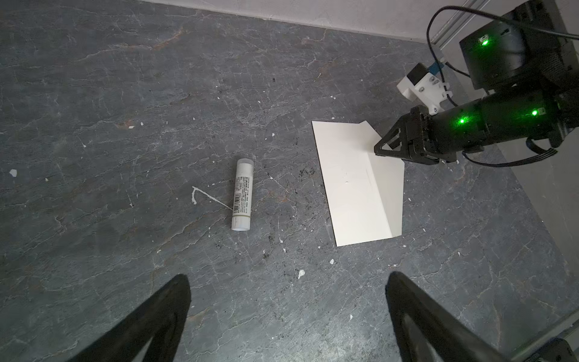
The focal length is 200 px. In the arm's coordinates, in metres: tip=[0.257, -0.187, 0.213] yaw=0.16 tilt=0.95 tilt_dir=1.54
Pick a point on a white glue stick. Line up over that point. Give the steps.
White glue stick: at (244, 175)
Going straight down, the gripper lands at: (248, 281)
Gap right in the image ≈ -0.018 m
Gap up in the image ≈ 0.131 m
Image right, in the arm's axes = (cos(yaw), sin(yaw)) = (cos(0.16), sin(0.16)) = (0.987, 0.159)
Image up, in the arm's axes = (-sin(yaw), cos(yaw)) = (-0.159, 0.987)
Move = gap right × image right + gap up × image up = -0.018 × (0.987, 0.159) + 0.131 × (-0.159, 0.987) = (-0.039, 0.126) m
Goal = tip + move = (0.257, -0.187) + (-0.039, 0.126) = (0.218, -0.061) m
Length of the move = √((-0.039)² + 0.126²) = 0.132 m
Lined up before the move (within 0.02 m)? 0.132 ≥ 0.02, so no
